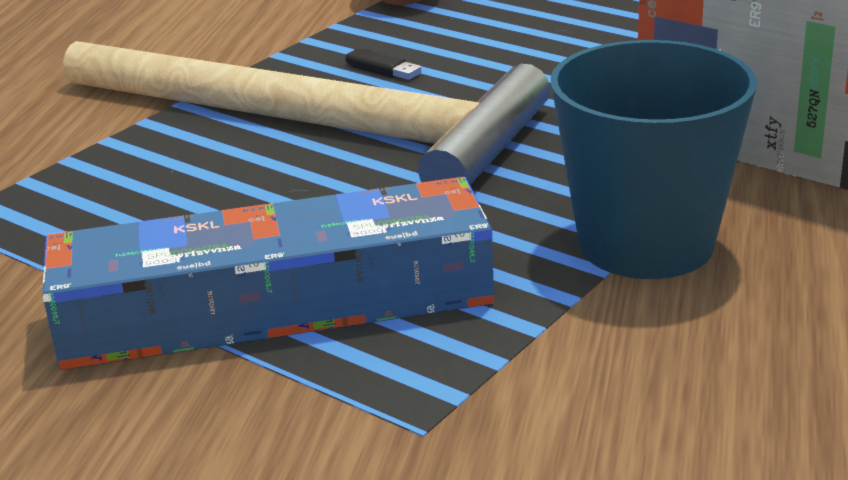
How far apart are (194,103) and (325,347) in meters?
0.257

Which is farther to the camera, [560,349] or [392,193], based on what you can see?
[392,193]

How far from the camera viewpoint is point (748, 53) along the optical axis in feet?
2.161

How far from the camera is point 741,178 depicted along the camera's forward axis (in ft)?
2.217

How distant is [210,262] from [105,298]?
0.044 metres

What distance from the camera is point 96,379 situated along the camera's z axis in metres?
0.555

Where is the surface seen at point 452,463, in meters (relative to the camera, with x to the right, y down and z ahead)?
(0.010, 0.081, 0.499)

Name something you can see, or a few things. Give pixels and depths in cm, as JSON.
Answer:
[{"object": "hammer", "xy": [330, 102], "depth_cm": 72.8}, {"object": "cup", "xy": [650, 166], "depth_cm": 56.0}]

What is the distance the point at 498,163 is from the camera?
0.700 metres

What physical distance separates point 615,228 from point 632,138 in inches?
1.93

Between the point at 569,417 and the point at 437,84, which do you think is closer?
the point at 569,417

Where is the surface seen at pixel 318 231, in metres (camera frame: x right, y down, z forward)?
(-0.044, -0.004, 0.572)

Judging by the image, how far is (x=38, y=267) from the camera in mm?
632

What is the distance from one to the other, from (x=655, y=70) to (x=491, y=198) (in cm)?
10.3

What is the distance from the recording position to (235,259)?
0.555 m

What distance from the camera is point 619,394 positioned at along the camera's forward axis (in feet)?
1.737

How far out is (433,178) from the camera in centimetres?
66.7

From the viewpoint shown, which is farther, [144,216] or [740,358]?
[144,216]
